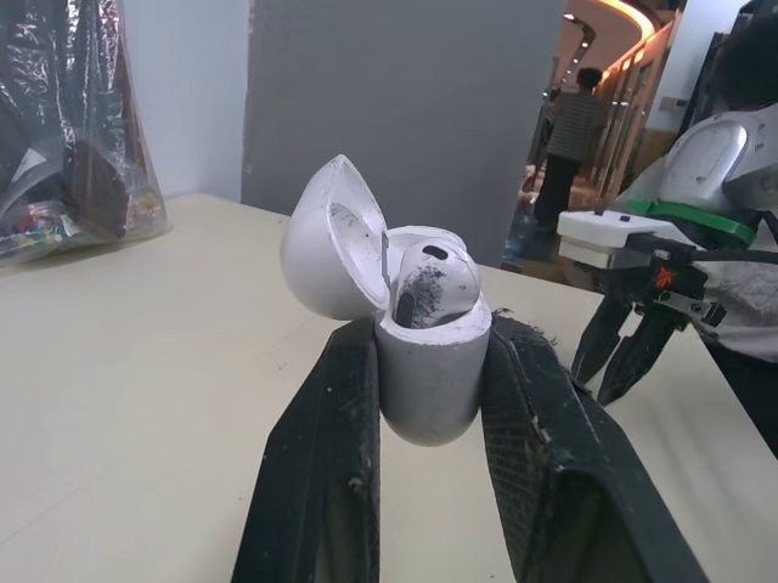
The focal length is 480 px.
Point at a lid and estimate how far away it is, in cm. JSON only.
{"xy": [333, 245], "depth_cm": 7.8}
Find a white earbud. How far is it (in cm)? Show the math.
Pixel: (439, 279)
Opposite edges: (398, 283), (479, 283)
Apparent size = 479 − 398 = 81 px
True size ≈ 1.4 cm
Depth = focal length × true size ÷ apparent size = 480 × 1.4 ÷ 81 = 8.3 cm
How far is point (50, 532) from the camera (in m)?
0.211
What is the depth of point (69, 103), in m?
0.461
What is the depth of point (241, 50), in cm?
80.0
